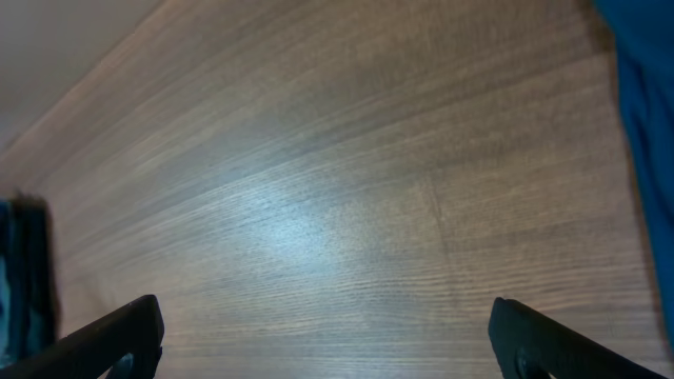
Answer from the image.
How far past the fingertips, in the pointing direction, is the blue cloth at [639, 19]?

12cm

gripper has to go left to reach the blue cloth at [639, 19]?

No

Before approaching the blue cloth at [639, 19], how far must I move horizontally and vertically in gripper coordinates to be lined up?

Right 16cm; up 8cm

